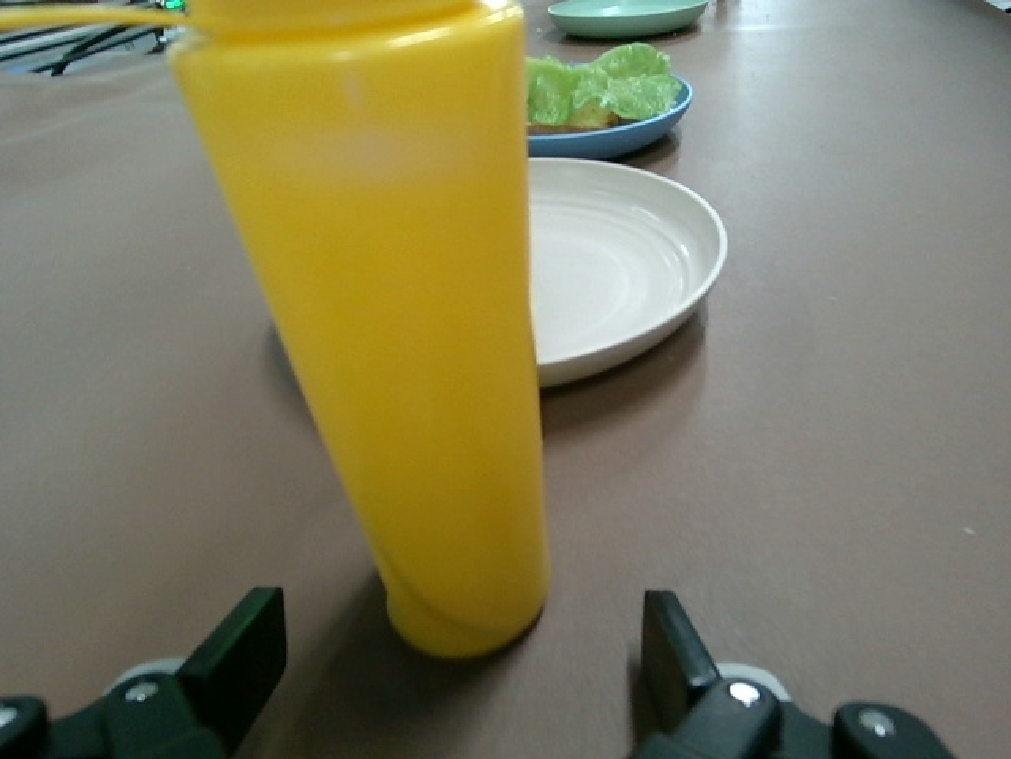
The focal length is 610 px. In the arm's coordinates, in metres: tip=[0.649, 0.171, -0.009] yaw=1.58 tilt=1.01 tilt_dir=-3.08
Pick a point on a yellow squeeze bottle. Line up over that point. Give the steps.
Yellow squeeze bottle: pixel (364, 125)
Going straight down, the gripper lands at: (469, 604)
Offset right in the image ≈ 0.006 m, ignoring height (the point only appears left of the landing spot because of the viewpoint)
Offset up in the image ≈ -0.016 m, ignoring height (the point only appears above the landing spot because of the viewpoint)
Image right, in the arm's axes = (cos(yaw), sin(yaw)) = (cos(1.58), sin(1.58)) = (-0.009, 1.000)
Image up, in the arm's axes = (-sin(yaw), cos(yaw)) = (-1.000, -0.009)
Move = offset right · image right + offset up · image up = 0.006 · (-0.009, 1.000) + (-0.016) · (-1.000, -0.009) = (0.016, 0.006) m
Goal = tip + move = (0.649, 0.171) + (0.016, 0.006) = (0.665, 0.177) m
Length of the move = √(0.016² + 0.006²) = 0.017 m
Already lined up (within 0.02 m)? 0.017 < 0.02, so yes
